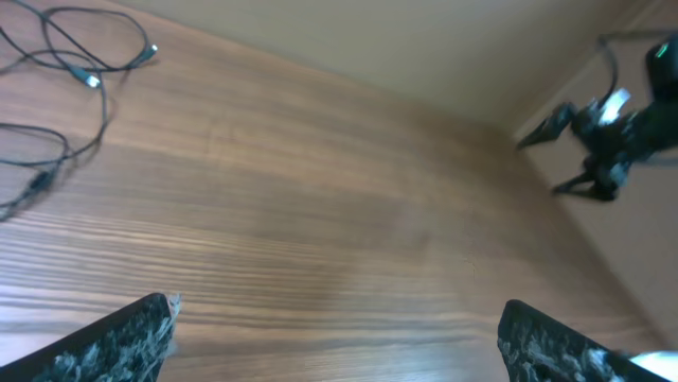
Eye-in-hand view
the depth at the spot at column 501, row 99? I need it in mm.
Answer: about 1017 millimeters
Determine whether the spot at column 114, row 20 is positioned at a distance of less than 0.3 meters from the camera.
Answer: no
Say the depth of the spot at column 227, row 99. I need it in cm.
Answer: about 61.1 centimeters
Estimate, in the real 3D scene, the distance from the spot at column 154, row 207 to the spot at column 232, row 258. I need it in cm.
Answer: about 11.4 centimeters
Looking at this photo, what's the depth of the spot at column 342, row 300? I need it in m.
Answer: about 0.449 meters
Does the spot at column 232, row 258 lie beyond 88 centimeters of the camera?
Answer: no
